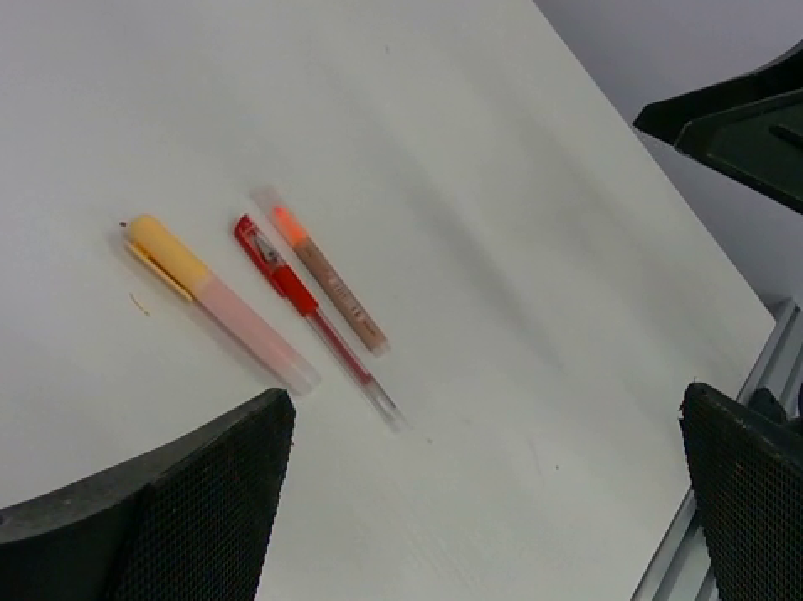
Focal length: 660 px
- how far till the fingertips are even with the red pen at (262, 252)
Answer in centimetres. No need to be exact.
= 18
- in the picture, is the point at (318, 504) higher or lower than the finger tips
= lower
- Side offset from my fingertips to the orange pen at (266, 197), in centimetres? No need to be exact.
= 13 to the left
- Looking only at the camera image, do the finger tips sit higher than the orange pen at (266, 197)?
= no
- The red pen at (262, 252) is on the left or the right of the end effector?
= left
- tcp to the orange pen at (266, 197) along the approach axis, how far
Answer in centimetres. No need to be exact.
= 22
